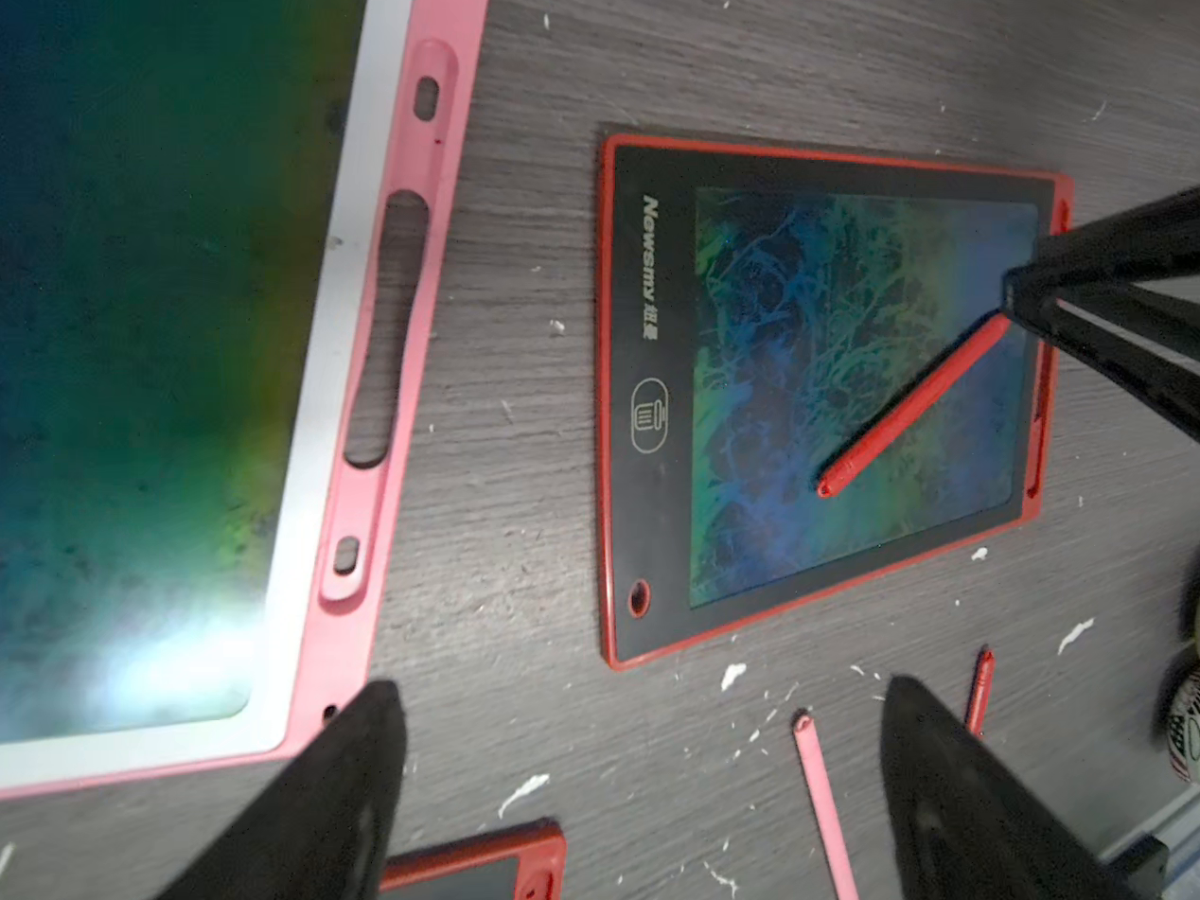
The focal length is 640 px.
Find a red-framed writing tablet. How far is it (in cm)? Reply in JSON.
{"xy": [787, 362], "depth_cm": 20.4}
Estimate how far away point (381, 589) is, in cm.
15.2
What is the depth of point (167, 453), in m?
0.126
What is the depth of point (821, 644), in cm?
23.7
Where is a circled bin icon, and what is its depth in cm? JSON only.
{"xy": [649, 414], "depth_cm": 18.1}
